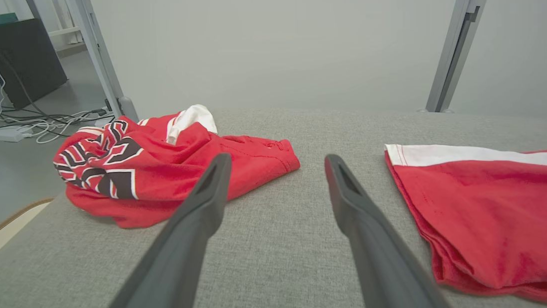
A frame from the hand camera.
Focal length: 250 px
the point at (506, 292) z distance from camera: 14.9 centimetres.
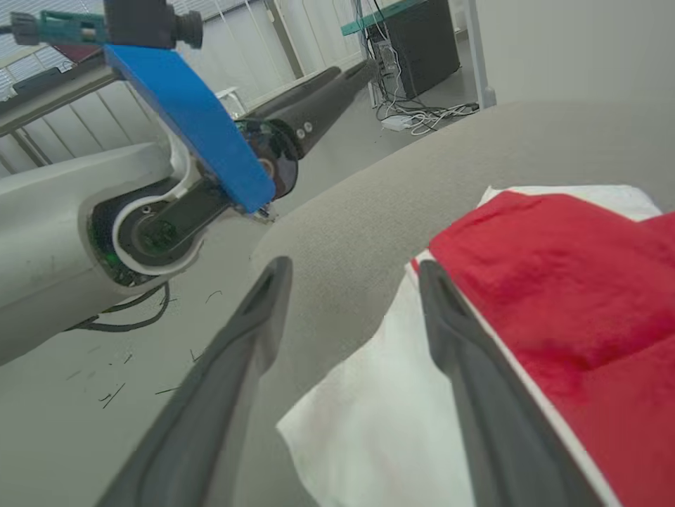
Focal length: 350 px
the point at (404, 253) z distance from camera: 28.6 centimetres.
